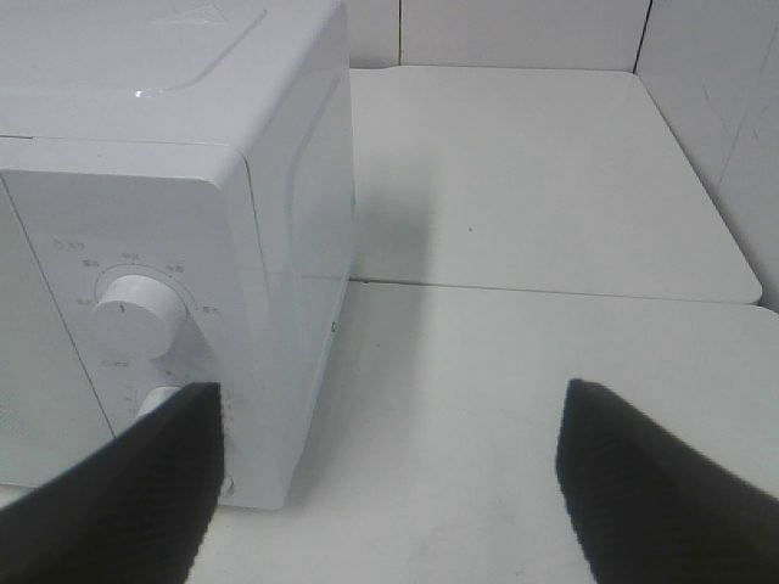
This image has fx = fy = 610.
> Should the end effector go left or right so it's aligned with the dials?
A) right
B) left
B) left
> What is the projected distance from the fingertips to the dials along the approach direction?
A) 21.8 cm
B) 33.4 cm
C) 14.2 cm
C) 14.2 cm
